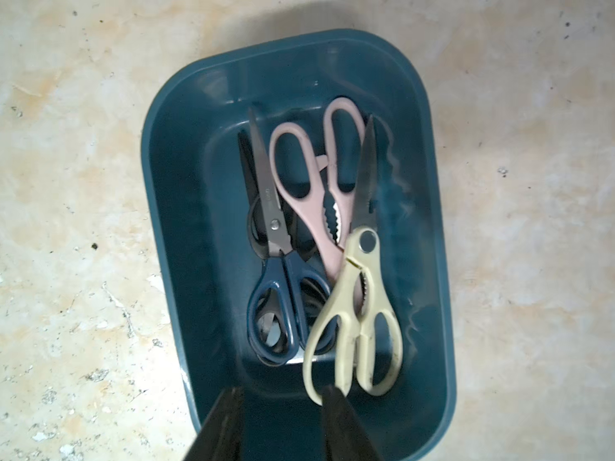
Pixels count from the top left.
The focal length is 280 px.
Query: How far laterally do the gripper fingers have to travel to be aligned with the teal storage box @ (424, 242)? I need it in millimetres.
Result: 89 mm to the right
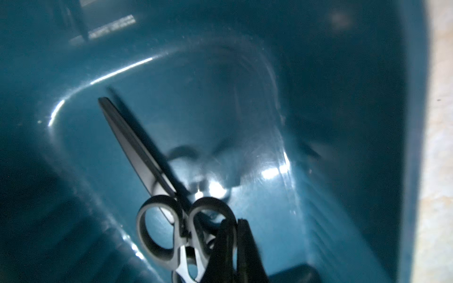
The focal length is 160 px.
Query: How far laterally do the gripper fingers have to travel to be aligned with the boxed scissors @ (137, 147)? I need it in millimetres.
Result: 56 mm to the left
